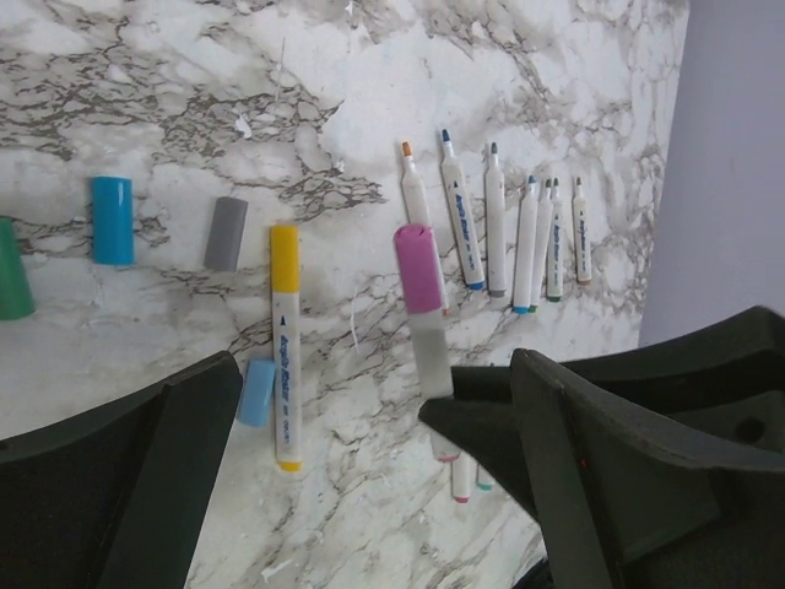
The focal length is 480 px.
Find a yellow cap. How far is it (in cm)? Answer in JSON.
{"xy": [285, 248], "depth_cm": 21.9}
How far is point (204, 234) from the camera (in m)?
0.20
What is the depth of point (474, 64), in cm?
31.2
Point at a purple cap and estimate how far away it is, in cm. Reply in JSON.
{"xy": [415, 250], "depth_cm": 15.6}
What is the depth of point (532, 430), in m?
0.13
